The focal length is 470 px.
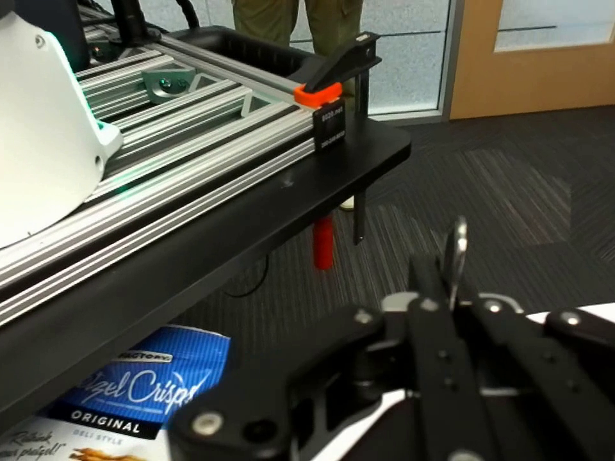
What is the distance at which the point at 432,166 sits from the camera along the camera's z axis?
6.339 feet

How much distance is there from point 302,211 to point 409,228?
1.334m

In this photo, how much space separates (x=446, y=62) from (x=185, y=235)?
205.8cm

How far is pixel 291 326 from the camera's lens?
1348mm

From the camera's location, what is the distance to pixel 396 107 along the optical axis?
2.283 metres

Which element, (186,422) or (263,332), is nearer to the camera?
(186,422)

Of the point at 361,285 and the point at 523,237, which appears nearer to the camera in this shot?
the point at 361,285

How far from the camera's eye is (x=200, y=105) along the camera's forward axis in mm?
414

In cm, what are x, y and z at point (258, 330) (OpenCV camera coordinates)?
(-13.7, 28.2, 134.6)

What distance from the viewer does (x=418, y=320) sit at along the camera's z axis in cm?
11.8

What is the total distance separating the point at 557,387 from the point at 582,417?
10mm

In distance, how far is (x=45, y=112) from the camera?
283 mm

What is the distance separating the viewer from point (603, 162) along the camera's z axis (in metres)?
1.867

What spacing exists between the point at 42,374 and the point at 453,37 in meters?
2.141

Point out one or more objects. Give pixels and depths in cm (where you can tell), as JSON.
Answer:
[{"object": "pretzel bag", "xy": [137, 378], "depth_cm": 33.5}, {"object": "spatula", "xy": [461, 244]}]

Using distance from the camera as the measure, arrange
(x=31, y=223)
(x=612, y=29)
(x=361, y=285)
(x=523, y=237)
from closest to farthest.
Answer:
(x=31, y=223) → (x=361, y=285) → (x=523, y=237) → (x=612, y=29)

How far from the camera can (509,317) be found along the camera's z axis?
119mm

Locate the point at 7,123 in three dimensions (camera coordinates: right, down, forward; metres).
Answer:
(-0.157, -0.056, 0.262)
